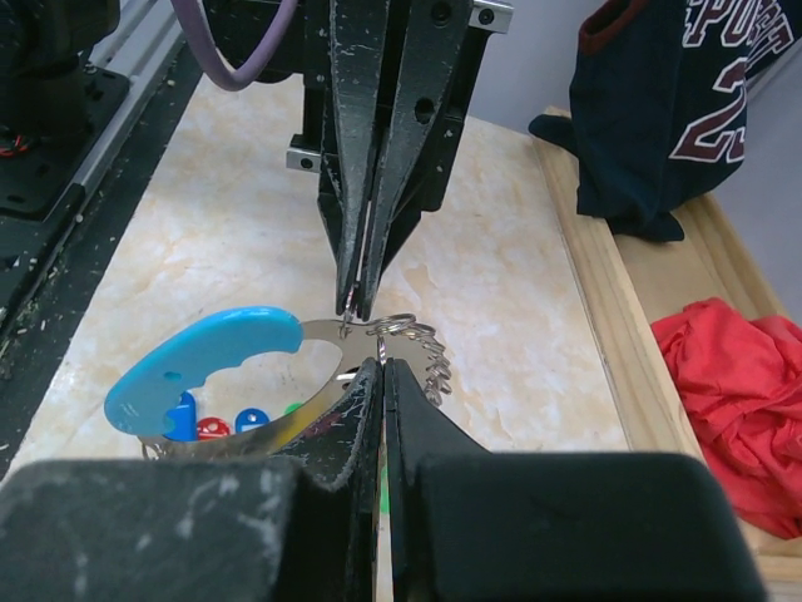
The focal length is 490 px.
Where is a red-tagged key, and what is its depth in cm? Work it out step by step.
Pixel: (209, 427)
Edges: (198, 428), (231, 428)
Apparent size = 231 - 198 = 33 px
Actual size ~ 1.9 cm
Distance = focal length * actual size / apparent size = 490 * 1.9 / 33 = 28.2 cm
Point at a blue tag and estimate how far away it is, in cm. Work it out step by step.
Pixel: (248, 417)
Edges: (234, 424), (265, 413)
Apparent size = sqrt((265 - 234)**2 + (424 - 413)**2) = 33 px
Actual size ~ 2.0 cm
Distance = focal length * actual size / apparent size = 490 * 2.0 / 33 = 29.7 cm
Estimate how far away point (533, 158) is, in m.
0.67
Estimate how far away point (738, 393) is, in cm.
39.1
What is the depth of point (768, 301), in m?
0.55
